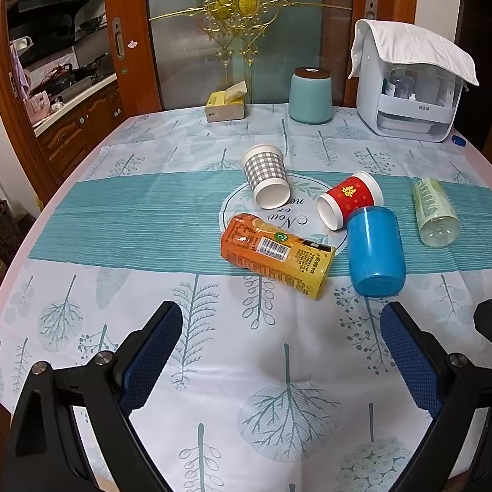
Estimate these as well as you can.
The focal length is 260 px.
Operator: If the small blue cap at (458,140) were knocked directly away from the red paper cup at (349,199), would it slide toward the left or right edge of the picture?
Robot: right
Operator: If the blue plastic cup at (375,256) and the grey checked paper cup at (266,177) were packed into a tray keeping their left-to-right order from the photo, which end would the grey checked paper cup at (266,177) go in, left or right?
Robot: left
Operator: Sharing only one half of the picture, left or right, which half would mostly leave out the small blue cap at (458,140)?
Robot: left
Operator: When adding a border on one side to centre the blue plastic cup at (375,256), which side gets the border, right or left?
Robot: right
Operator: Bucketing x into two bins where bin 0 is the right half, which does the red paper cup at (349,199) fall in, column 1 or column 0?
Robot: column 0
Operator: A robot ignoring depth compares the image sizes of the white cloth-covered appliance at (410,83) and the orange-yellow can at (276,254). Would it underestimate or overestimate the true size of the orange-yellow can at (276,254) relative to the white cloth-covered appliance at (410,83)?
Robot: overestimate
